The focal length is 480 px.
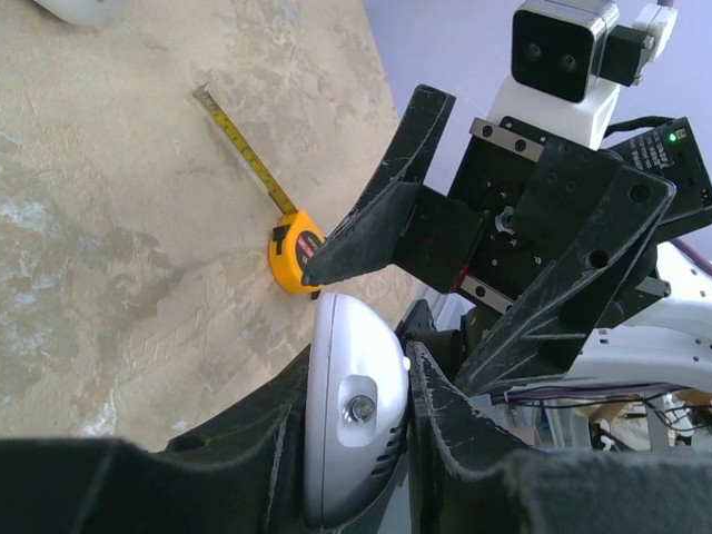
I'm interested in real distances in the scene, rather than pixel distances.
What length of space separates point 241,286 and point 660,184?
259 mm

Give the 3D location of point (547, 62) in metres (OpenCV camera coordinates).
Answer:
(0.090, -0.095, 0.216)

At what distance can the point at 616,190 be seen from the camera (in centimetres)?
19.5

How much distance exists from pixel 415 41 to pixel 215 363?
1.849 ft

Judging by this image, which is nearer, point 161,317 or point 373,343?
point 373,343

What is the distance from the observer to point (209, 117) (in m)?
0.34

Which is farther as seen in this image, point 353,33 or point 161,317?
point 353,33

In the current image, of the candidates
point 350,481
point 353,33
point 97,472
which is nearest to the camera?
point 97,472

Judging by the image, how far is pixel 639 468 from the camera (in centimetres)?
3.3

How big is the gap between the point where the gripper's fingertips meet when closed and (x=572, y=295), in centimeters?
11.2

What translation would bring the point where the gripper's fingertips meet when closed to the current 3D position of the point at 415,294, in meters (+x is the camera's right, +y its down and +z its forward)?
(0.074, 0.010, 0.471)

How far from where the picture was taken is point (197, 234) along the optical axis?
312mm

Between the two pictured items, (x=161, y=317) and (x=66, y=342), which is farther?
(x=161, y=317)

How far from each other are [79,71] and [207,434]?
0.825 ft

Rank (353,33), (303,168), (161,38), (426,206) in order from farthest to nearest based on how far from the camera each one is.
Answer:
1. (353,33)
2. (303,168)
3. (161,38)
4. (426,206)

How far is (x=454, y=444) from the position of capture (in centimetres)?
8.2

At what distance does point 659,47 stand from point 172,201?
0.893 feet

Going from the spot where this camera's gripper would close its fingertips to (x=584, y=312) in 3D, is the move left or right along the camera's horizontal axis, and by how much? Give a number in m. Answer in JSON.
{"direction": "right", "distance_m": 0.099}

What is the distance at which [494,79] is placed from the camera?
0.66 meters

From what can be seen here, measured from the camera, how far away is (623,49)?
197 millimetres

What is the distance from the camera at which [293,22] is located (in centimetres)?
46.8

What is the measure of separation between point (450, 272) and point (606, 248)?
86 millimetres

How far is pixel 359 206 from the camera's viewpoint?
0.759 ft

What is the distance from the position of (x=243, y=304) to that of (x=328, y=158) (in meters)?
0.20

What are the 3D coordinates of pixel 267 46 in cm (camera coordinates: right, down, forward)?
(-7.6, -19.1, 42.2)

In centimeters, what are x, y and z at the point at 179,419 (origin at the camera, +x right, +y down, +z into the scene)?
(-9.9, 8.6, 27.6)

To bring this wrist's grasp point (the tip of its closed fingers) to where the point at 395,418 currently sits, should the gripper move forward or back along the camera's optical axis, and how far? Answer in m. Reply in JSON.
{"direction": "back", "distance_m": 0.059}
